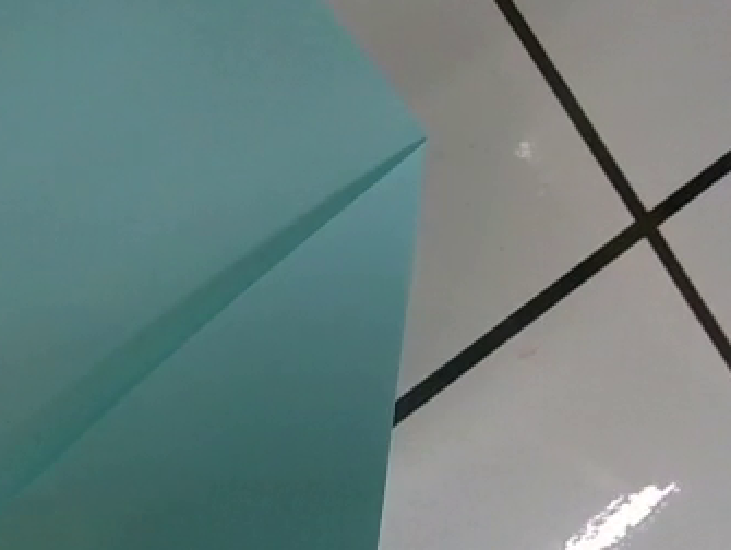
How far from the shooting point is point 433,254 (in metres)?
0.18

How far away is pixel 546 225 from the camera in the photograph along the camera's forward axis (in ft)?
0.60

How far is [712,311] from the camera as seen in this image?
19.0 cm

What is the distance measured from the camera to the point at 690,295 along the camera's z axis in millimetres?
189

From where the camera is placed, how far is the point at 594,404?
181 millimetres

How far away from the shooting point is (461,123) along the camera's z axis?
18.1 cm

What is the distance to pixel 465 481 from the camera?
0.565 feet

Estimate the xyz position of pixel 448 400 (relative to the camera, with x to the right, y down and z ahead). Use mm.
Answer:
(17, 25, 173)

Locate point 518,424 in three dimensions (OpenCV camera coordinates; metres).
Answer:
(0.032, 0.031, 0.176)

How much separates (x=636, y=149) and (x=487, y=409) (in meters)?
0.07

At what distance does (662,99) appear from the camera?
7.60 inches

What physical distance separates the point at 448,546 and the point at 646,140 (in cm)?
9.8

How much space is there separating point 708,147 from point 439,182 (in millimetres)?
66

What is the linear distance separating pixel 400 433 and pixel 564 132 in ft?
0.24

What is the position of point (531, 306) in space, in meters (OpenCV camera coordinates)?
(0.035, 0.007, 0.180)

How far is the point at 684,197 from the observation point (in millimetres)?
192
